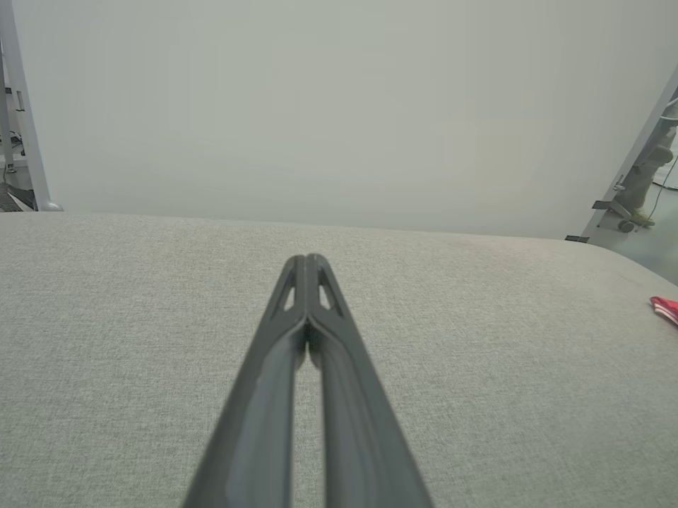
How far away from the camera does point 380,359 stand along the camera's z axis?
0.287 metres

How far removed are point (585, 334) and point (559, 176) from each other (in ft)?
1.701

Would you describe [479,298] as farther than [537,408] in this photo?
Yes

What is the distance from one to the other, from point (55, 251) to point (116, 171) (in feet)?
1.191

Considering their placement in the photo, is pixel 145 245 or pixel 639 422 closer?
pixel 639 422

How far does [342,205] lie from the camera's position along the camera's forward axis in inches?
28.87

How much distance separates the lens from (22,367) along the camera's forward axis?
208 millimetres

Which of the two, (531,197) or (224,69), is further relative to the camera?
(531,197)

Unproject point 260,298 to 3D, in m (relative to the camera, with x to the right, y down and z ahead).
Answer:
(-0.073, 0.041, 0.316)

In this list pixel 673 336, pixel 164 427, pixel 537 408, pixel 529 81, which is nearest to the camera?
pixel 164 427

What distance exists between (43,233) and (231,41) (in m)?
0.411

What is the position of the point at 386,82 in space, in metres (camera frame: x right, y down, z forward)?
(0.085, -0.306, 0.615)

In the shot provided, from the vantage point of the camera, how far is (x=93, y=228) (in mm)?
372

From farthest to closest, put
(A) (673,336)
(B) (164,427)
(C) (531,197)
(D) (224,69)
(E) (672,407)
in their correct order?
(C) (531,197) > (D) (224,69) > (A) (673,336) > (E) (672,407) > (B) (164,427)

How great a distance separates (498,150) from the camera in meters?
0.724

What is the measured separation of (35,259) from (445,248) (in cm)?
48.8

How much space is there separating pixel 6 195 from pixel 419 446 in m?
0.971

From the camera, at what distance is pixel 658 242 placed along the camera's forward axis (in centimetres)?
206.6

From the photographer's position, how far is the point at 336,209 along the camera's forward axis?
0.737m

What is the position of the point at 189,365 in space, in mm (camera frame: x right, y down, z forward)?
(-108, 81, 241)

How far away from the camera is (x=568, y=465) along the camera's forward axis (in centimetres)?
25.1

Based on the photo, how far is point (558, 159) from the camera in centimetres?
75.8

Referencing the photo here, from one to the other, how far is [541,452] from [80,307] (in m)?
0.363
